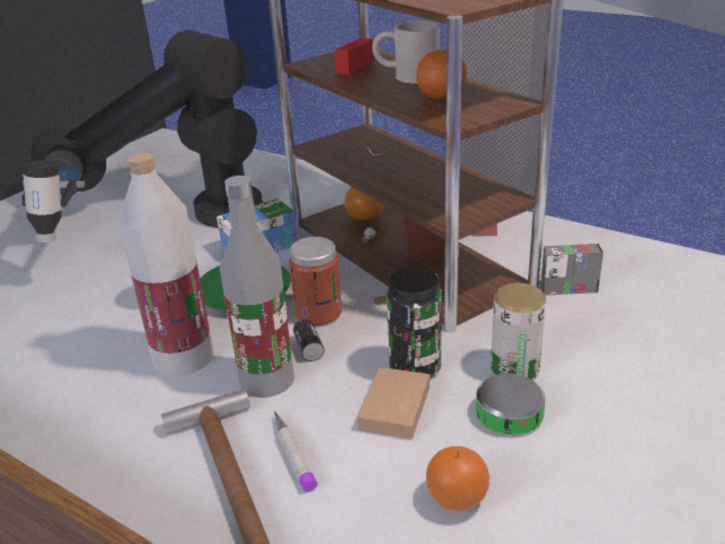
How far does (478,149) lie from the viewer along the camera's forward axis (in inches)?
107.29

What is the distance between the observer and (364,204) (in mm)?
1373

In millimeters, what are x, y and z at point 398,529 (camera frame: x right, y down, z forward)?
(39, 279, 824)

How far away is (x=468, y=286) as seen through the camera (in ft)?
3.968

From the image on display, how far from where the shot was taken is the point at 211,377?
41.79 inches

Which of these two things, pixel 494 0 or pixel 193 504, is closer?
pixel 193 504

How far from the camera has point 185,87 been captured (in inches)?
52.36

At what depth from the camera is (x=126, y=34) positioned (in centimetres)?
175.7

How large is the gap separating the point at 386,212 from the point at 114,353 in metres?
0.571

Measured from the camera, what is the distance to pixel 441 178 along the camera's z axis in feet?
3.972

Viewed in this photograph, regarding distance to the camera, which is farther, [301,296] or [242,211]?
[301,296]

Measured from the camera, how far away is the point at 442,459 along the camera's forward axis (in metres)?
0.826

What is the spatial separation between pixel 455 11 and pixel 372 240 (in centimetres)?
51.4

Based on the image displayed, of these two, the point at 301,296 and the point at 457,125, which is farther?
the point at 301,296

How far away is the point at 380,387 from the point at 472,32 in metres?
1.837

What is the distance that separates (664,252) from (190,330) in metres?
0.794

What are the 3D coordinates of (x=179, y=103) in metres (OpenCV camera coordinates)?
(-0.327, -0.301, 1.359)
